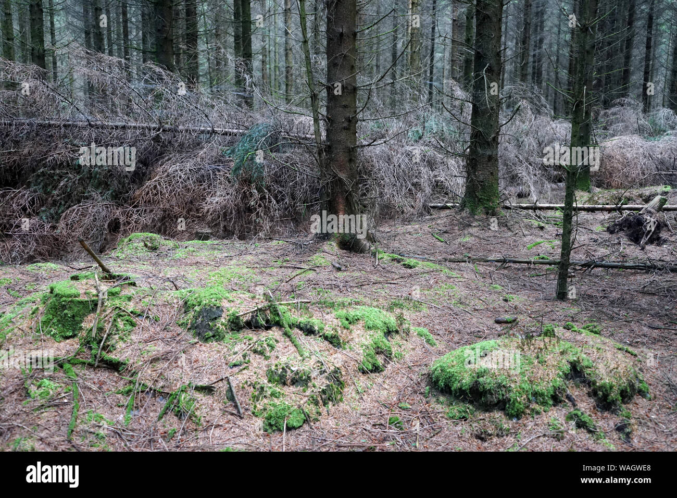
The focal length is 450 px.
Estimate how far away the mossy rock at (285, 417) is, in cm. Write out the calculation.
Endpoints: (263, 417), (305, 417)
Real size ≈ 25.1 cm
Size in the image = 305 - 263 = 42 px
Distance from the camera = focal length · real size / size in the image = 450 · 25.1 / 42 = 268.9 cm
